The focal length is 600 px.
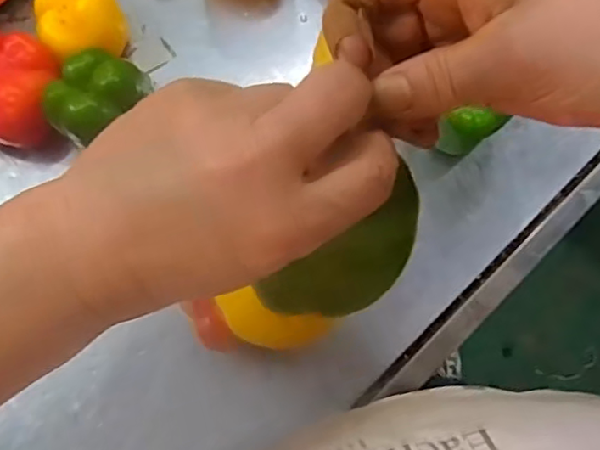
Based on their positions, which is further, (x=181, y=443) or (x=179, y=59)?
(x=179, y=59)

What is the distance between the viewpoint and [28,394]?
494 millimetres

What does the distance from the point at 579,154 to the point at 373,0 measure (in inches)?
16.19

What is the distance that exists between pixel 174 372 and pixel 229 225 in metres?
0.360

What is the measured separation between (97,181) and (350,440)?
6.73 inches

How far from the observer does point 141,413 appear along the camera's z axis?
0.512 metres

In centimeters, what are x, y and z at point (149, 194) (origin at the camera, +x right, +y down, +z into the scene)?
(-5.0, -1.1, 19.5)

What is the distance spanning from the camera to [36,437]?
493mm

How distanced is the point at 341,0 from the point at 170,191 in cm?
9.9

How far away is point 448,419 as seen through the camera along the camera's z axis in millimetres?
283

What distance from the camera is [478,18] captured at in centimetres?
21.6

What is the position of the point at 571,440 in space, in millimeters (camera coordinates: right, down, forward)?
(105, 82, 251)

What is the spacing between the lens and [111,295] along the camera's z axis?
0.690ft

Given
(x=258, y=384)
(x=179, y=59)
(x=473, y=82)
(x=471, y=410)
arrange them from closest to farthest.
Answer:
(x=473, y=82) → (x=471, y=410) → (x=258, y=384) → (x=179, y=59)

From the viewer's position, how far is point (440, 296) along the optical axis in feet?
1.755

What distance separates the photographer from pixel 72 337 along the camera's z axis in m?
0.218

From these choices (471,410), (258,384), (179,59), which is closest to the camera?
(471,410)

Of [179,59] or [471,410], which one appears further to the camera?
[179,59]

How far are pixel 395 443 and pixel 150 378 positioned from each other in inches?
11.71

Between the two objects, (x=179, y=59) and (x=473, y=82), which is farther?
(x=179, y=59)

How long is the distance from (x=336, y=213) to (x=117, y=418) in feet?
1.261

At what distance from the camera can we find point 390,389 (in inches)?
20.20

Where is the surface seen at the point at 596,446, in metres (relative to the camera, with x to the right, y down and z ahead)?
(0.112, 0.082, 0.246)
